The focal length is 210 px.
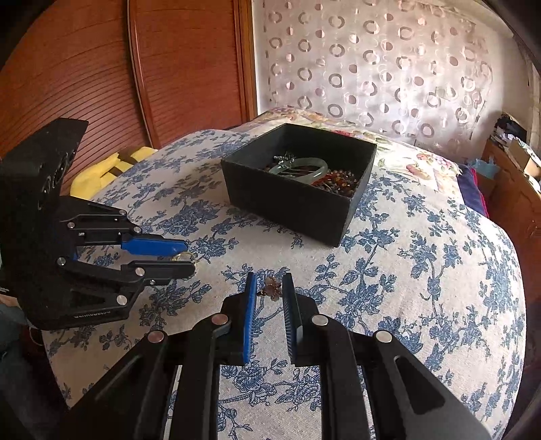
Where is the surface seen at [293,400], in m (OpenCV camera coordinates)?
(0.015, 0.109, 0.098)

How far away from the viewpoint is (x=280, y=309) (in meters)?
0.14

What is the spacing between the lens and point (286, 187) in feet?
0.54

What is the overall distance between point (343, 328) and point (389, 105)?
82.47 inches

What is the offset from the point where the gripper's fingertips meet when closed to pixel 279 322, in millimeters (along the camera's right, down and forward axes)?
(6, 31, 9)

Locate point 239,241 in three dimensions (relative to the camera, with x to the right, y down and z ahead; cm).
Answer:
(-2.8, 1.2, 19.4)

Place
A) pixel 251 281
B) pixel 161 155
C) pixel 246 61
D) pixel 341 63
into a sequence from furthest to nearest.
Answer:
pixel 341 63
pixel 246 61
pixel 161 155
pixel 251 281

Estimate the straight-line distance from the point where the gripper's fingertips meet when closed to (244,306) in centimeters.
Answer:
4.2

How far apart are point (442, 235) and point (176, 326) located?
0.932 ft

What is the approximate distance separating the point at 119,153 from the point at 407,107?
211.4 cm

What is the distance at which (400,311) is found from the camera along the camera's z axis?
0.13 m

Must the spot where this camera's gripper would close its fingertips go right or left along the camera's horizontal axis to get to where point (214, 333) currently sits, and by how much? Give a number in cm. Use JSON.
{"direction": "left", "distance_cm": 2.2}

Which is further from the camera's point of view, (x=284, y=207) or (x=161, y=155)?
(x=161, y=155)

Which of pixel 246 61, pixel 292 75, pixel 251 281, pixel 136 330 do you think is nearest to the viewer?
pixel 251 281

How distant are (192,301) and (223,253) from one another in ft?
0.17

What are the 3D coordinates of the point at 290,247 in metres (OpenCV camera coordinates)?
(0.019, 0.017, 0.185)

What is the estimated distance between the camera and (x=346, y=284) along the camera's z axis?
155mm

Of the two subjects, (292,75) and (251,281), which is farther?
(292,75)

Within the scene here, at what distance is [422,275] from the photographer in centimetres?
15.0

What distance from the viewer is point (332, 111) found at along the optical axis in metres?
1.78

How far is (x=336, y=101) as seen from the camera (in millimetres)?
1691

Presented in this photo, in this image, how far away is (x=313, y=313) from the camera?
0.282 ft

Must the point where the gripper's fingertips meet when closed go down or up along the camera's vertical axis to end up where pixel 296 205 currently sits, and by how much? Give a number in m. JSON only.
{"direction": "up", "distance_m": 0.056}

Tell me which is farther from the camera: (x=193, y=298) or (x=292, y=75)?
(x=292, y=75)

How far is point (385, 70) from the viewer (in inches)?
48.09

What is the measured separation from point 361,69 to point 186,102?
156.6cm

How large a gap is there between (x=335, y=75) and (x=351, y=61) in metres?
0.22
